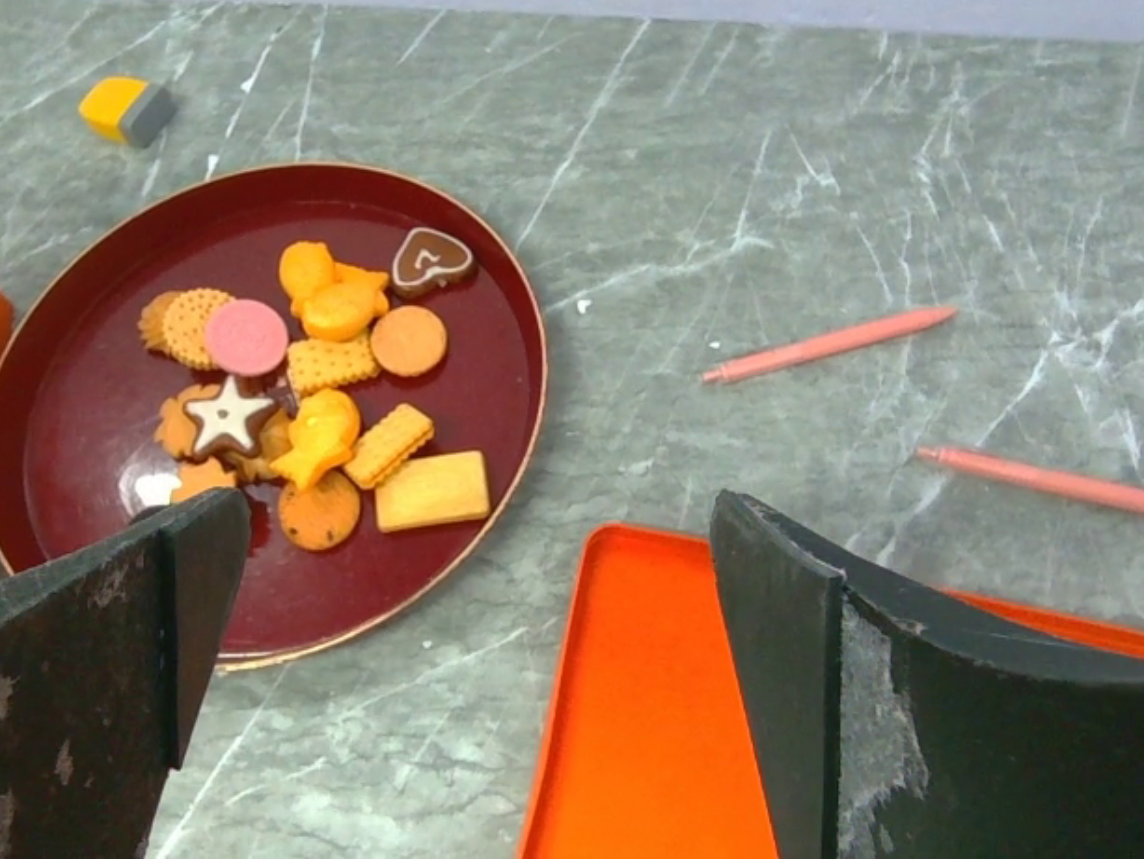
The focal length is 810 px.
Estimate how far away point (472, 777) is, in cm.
34.8
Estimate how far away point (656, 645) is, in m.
0.367
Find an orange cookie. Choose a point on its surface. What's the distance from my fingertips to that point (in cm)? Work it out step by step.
Where the fingertips would meet: at (477, 510), depth ≈ 14.9 cm
Orange cookie: at (321, 513), depth ≈ 40.0 cm
Ahead = object depth - fingertip depth = 40.0 - 14.9 = 25.1 cm
Right of the fingertips ≈ -8.7 cm
Down from the fingertips ≈ 3.3 cm
Distance = sqrt(ahead^2 + right^2 + down^2) = sqrt(25.1^2 + (-8.7)^2 + 3.3^2) = 26.8 cm
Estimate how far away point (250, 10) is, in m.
0.614
